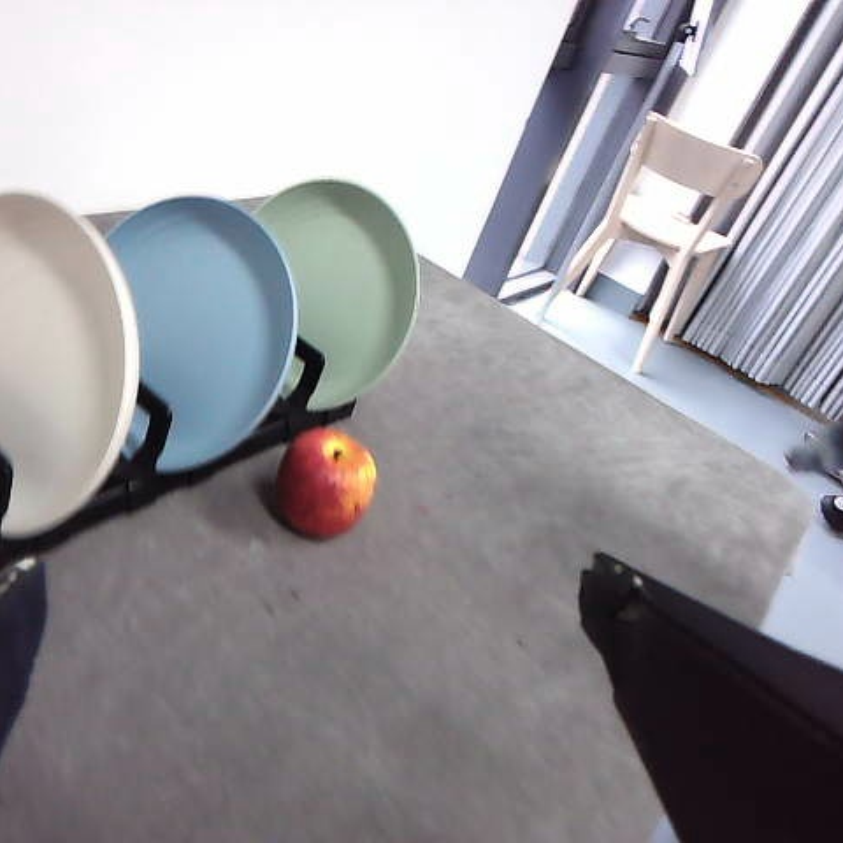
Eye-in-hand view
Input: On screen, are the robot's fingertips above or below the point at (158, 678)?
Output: Above.
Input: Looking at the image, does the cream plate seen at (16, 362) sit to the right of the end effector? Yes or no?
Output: No.
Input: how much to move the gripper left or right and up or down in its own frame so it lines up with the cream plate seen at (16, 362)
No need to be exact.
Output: 20 centimetres left; 7 centimetres down.
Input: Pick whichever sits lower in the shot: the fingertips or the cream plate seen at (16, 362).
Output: The fingertips.
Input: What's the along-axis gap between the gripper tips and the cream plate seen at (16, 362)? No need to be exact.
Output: About 38 centimetres.
